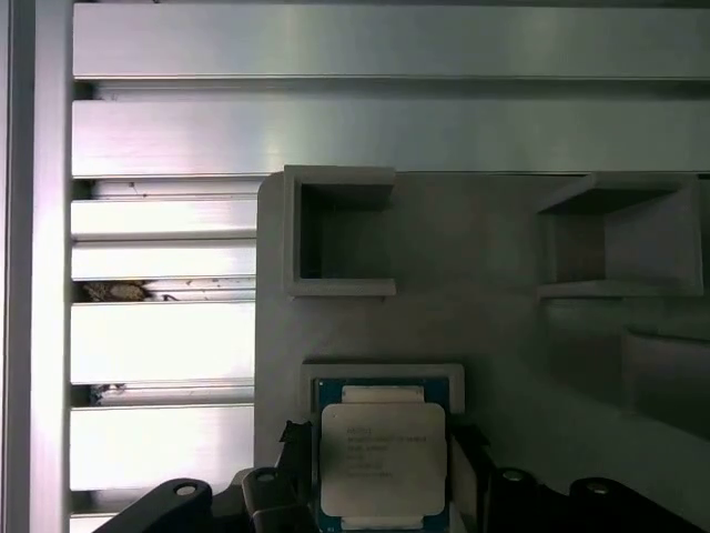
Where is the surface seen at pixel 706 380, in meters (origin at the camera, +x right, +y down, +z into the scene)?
(0.108, 0.033, 0.133)

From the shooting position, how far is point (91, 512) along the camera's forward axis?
0.545 feet

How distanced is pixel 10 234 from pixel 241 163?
9.3cm

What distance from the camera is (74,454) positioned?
16.5 cm

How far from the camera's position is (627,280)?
0.157 meters

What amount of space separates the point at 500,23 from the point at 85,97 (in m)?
0.171

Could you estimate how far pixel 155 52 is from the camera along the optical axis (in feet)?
0.570

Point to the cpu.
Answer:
(383, 460)

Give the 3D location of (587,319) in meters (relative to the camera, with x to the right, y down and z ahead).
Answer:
(0.090, 0.018, 0.169)

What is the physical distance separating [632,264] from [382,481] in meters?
0.115

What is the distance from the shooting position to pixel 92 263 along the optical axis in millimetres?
170

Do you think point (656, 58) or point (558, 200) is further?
point (656, 58)

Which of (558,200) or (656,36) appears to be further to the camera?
(656,36)

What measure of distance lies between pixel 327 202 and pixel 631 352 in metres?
0.129

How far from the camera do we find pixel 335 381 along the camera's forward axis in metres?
0.152

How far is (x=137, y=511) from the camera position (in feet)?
0.302

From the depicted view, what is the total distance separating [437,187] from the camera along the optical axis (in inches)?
6.70
